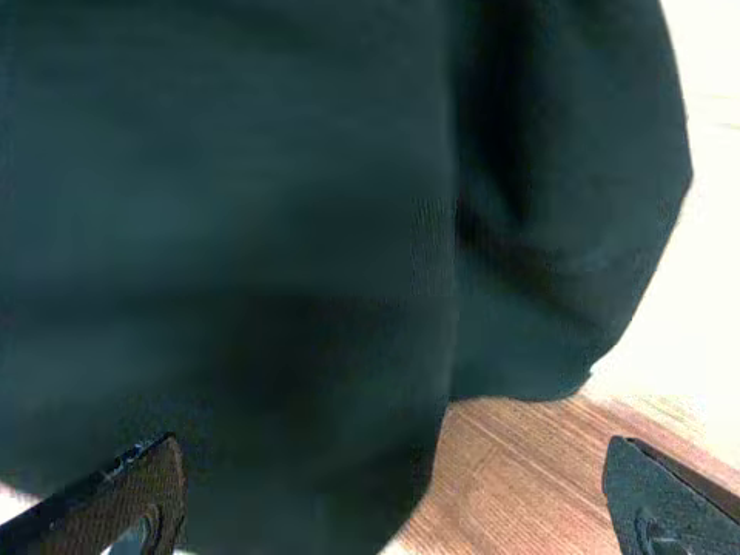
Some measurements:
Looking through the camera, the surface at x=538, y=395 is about 0.289 m away.
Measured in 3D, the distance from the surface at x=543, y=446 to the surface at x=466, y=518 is 0.058 m.
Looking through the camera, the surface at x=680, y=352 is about 0.270 m away.
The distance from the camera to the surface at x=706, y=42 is 0.303 m.
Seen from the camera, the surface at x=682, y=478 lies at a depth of 0.070 m.
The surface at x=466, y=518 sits 0.270 m from the camera.
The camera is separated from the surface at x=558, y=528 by 0.249 m.
